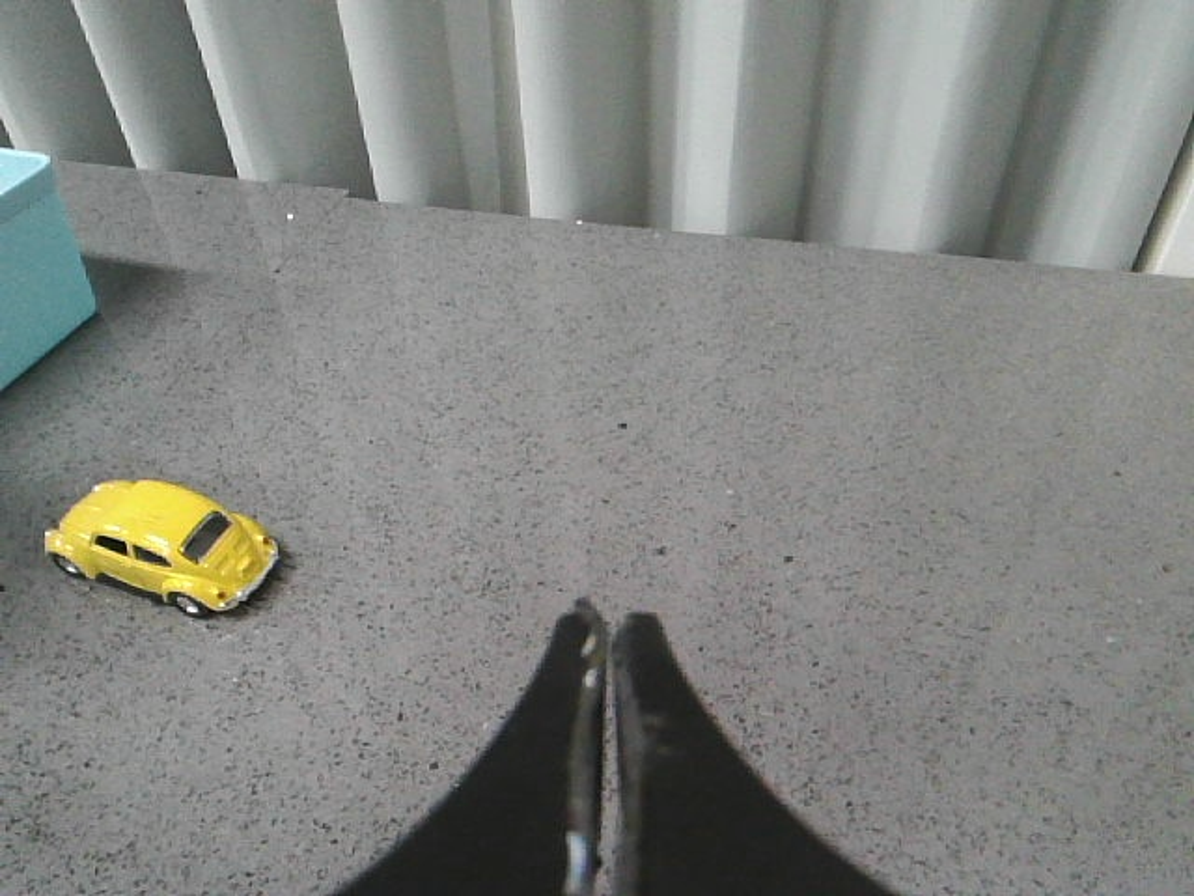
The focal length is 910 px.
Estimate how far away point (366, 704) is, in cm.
38.0
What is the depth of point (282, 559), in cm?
43.9
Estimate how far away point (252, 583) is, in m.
0.414
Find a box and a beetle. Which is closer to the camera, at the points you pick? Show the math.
Box: at (38, 262), depth ~ 53.4 cm
Beetle: at (165, 544), depth ~ 40.3 cm
Compare the depths: 40.3 < 53.4
Closer to the camera: beetle
